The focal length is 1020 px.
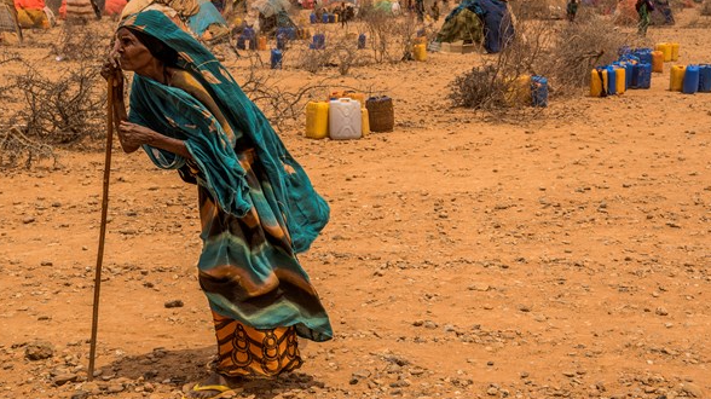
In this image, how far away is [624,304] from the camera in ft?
14.7

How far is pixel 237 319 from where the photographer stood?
10.9ft

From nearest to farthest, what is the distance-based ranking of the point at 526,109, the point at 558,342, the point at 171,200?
1. the point at 558,342
2. the point at 171,200
3. the point at 526,109

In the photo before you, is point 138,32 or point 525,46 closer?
point 138,32

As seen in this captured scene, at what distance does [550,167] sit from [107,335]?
12.7 ft

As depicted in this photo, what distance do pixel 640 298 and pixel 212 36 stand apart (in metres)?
11.0

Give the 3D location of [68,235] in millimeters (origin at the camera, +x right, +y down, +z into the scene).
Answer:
(-1616, 201, 5718)

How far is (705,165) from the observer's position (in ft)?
23.2

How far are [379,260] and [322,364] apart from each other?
1392mm

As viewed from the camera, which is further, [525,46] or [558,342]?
[525,46]

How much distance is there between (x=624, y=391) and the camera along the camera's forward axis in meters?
3.57

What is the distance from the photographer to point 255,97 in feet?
31.3

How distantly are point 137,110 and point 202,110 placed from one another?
0.28 metres

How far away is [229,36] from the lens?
14688 mm

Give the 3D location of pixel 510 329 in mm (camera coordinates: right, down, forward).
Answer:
(642, 537, 4193)

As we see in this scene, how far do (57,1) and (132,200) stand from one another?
19.0 m

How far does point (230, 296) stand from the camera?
3.32m

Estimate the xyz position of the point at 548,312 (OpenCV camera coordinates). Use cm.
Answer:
(83, 49, 439)

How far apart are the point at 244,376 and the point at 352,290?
1254mm

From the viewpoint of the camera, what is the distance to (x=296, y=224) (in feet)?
11.8

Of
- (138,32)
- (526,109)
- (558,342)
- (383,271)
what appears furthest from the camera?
(526,109)

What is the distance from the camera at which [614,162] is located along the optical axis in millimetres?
7188

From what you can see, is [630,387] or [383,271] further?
[383,271]
